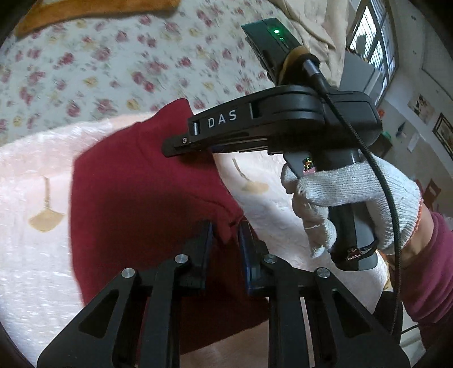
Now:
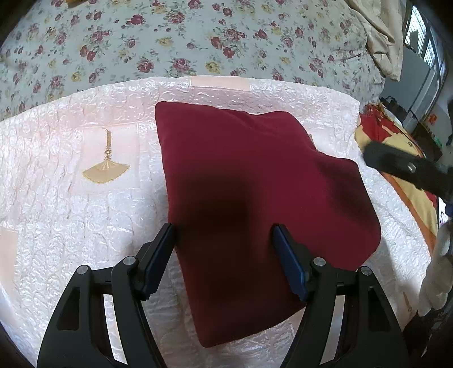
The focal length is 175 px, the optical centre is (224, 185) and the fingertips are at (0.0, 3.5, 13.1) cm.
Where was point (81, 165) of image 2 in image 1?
[28, 214]
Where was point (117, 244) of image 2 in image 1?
[62, 287]
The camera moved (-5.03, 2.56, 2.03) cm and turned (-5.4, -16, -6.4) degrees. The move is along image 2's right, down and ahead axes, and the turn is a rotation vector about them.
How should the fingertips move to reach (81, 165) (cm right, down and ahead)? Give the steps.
Same point in image 1: (28, 214)
Lens distortion: too large to triangulate
Estimated depth ≈ 19.1 cm
Right of the camera ≈ -20.8 cm
Down from the camera ≈ -2.9 cm
From the fingertips = (right, down, depth) - fingertips = (-20.8, -2.9, 19.1) - (0.0, 3.5, 13.1) = (-20.8, -6.4, 6.0) cm
Is that point where the fingertips would close? no
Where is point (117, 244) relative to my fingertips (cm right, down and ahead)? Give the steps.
Same point in image 1: (62, 287)
Lens distortion: too large to triangulate
Estimated depth ≈ 13.6 cm
Right of the camera ≈ -10.1 cm
Down from the camera ≈ 5.6 cm
From the fingertips = (right, down, depth) - fingertips = (-10.1, 5.6, 13.6) - (0.0, 3.5, 13.1) = (-10.1, 2.1, 0.5) cm
Is that point where the fingertips would close? no
